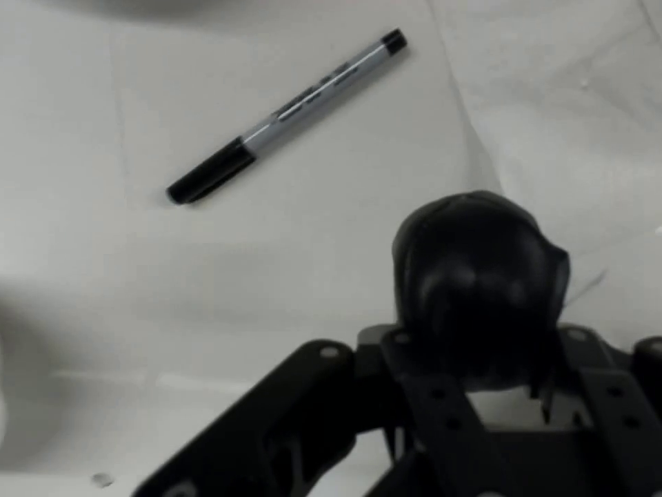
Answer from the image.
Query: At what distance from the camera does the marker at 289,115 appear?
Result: 9.7 inches.
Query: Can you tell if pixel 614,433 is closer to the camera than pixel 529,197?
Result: Yes.
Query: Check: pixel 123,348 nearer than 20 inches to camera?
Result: Yes.
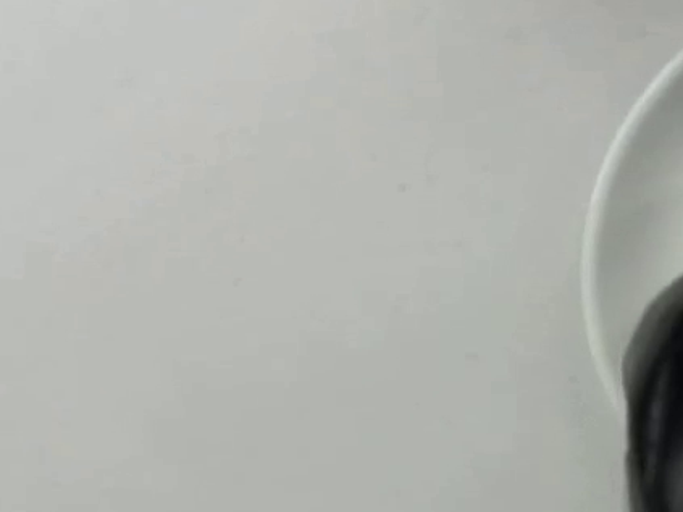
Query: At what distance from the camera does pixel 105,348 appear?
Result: 12.4 inches.
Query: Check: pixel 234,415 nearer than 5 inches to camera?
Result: No.
